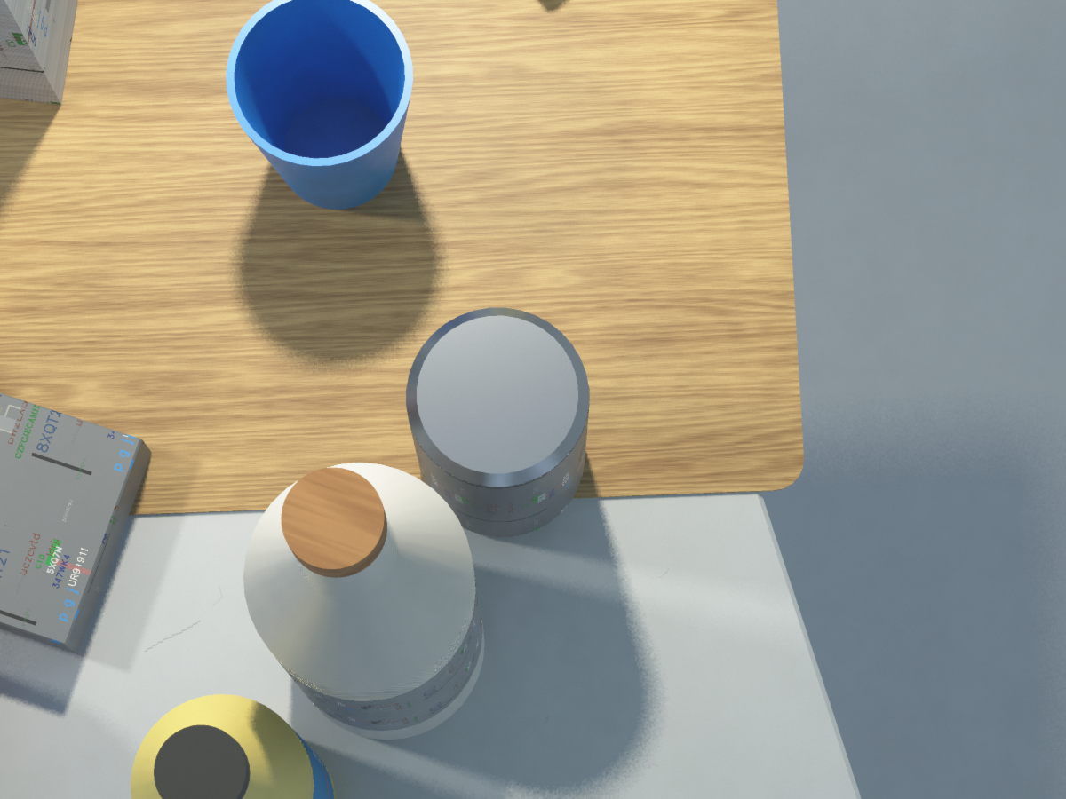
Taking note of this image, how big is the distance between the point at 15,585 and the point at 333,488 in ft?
1.004

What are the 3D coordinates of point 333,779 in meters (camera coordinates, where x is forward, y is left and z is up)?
(1.090, 0.078, -0.149)

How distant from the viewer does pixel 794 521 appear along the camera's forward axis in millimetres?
2055

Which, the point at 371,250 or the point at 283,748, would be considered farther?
the point at 371,250

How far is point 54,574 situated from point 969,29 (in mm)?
1230

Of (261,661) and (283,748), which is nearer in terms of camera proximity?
(283,748)

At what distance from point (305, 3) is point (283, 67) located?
45 mm

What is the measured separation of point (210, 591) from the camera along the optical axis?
110.6 centimetres

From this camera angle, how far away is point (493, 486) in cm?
99.3

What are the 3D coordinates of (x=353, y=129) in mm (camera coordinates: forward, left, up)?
(1139, 74, 111)

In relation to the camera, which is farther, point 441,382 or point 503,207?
point 503,207

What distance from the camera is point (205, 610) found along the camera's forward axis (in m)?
1.104

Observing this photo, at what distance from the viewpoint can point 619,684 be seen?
1.098 metres

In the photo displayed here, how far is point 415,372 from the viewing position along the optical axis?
999 mm

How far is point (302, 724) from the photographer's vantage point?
1095 mm

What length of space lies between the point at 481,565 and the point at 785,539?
0.968 m

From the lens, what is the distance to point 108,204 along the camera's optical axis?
113.7cm

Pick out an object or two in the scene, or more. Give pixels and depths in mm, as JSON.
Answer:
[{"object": "can", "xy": [499, 419], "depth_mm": 994}, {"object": "cup", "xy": [323, 95], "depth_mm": 1138}]
